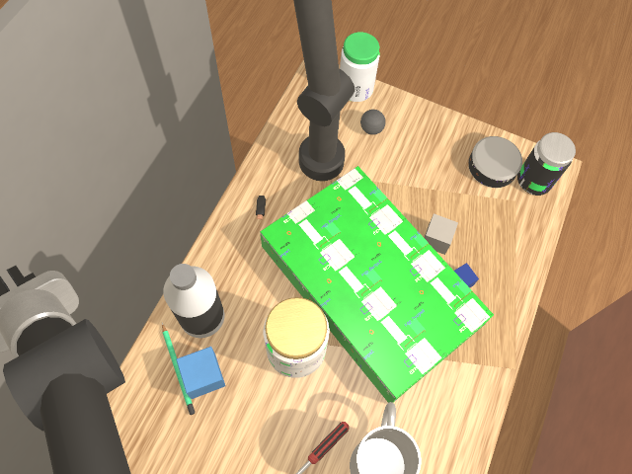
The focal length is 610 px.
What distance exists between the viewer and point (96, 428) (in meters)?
0.565

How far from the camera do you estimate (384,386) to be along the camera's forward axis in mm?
826

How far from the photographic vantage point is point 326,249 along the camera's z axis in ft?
2.941

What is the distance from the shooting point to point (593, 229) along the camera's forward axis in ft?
5.907

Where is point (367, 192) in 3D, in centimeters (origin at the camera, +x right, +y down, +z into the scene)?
(8.0, -6.9, 93.8)

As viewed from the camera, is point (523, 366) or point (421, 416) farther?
point (523, 366)

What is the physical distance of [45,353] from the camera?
615 mm

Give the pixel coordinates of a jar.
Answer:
(360, 63)

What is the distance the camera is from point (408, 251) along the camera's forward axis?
899 millimetres

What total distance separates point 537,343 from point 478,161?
33.52 inches

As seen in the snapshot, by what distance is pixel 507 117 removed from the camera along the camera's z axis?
196.0cm

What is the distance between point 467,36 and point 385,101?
3.881 feet

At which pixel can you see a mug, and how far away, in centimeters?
(386, 449), 83.5 centimeters

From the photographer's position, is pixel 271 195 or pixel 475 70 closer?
pixel 271 195

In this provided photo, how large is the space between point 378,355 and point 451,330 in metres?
0.111

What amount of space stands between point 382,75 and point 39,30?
1.385 metres

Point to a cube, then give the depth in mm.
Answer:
[200,372], 828 mm

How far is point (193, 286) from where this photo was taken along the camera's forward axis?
768 mm

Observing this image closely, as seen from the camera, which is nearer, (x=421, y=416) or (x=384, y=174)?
(x=421, y=416)

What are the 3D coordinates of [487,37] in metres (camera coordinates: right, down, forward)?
(0.596, -0.696, 2.096)
